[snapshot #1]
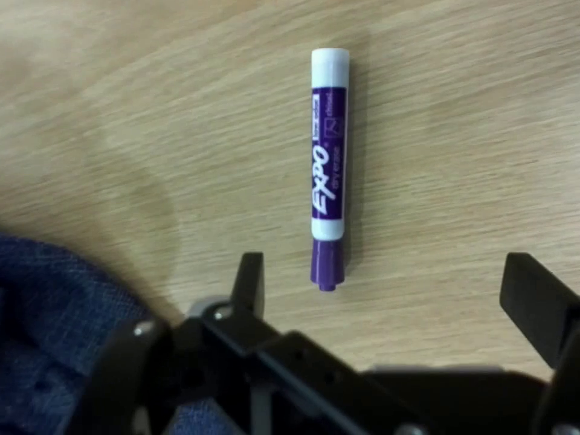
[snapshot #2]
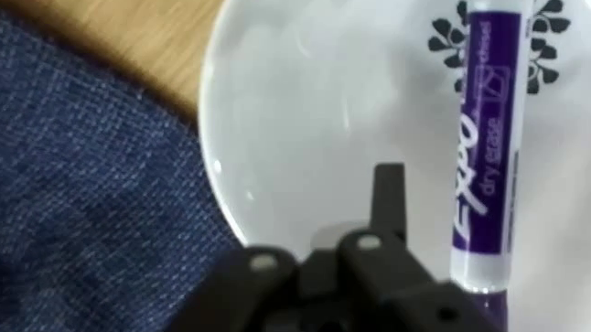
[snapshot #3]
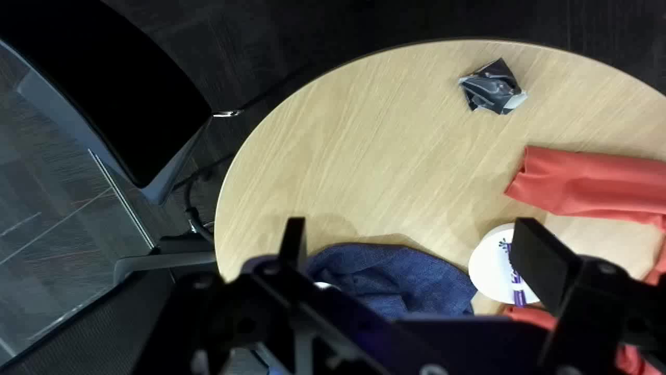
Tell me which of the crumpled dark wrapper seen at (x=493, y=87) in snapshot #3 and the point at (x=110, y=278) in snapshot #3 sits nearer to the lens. The crumpled dark wrapper seen at (x=493, y=87) in snapshot #3.
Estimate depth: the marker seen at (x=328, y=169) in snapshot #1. About 21.5 centimeters.
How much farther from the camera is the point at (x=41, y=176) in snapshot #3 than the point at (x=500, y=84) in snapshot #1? 155.1 centimeters.
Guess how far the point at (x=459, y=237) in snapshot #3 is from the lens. About 64.9 centimeters.
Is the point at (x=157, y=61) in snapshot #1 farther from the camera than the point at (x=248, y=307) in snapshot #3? Yep.
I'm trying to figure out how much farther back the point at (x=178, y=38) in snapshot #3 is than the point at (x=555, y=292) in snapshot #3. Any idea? About 122.9 centimeters.
